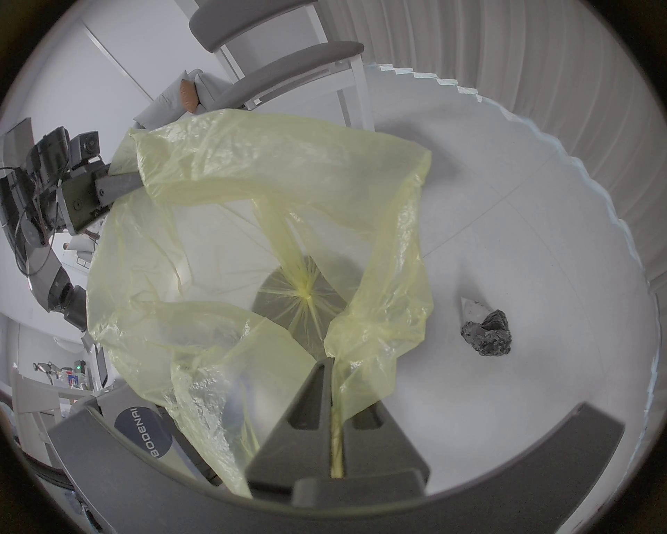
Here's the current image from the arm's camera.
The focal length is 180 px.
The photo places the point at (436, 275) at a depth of 18 in.
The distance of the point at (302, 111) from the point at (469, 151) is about 43 in.
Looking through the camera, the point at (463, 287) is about 16 in away.
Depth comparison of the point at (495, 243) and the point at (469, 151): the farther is the point at (469, 151).
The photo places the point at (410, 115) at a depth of 28 in.
